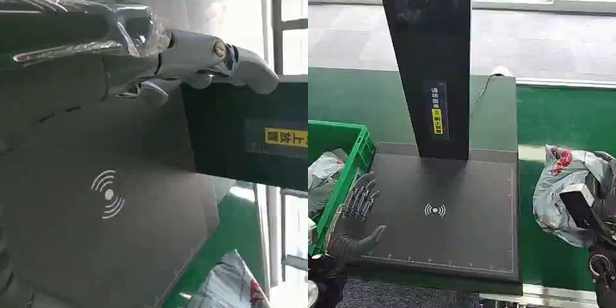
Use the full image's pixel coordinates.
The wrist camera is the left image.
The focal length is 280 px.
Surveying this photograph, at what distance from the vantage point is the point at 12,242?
0.830 ft

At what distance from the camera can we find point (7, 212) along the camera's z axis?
0.820ft

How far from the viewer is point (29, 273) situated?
0.875 ft

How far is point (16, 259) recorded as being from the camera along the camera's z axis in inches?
10.13

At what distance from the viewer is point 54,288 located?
289 mm

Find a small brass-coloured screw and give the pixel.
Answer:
(220,48)
